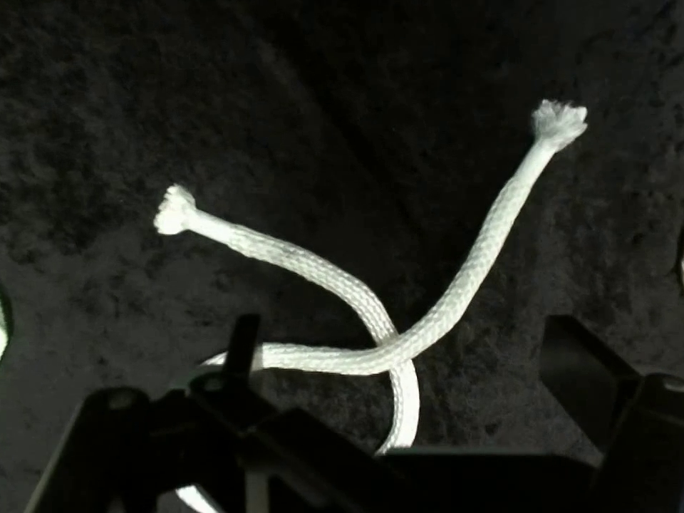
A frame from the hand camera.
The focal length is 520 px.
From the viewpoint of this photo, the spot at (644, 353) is 12 inches away.
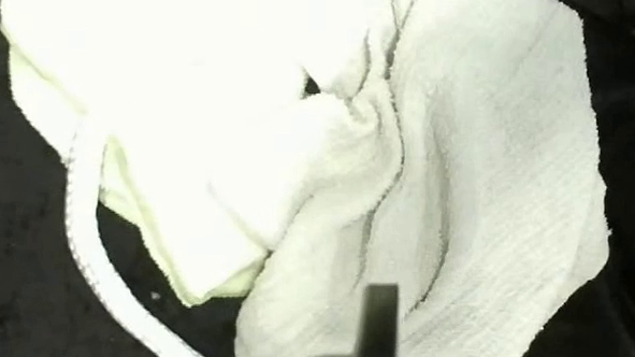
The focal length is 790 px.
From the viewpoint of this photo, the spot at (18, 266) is 16 inches away.
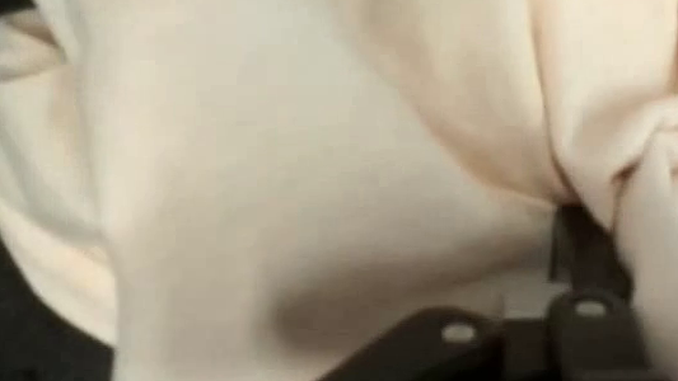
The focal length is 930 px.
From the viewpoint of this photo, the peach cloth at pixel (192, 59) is 6 inches away.
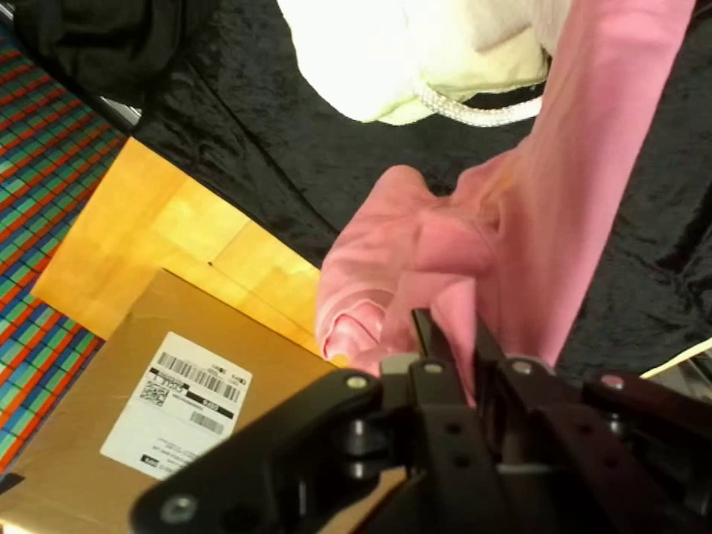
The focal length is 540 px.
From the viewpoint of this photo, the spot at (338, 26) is 17 inches away.
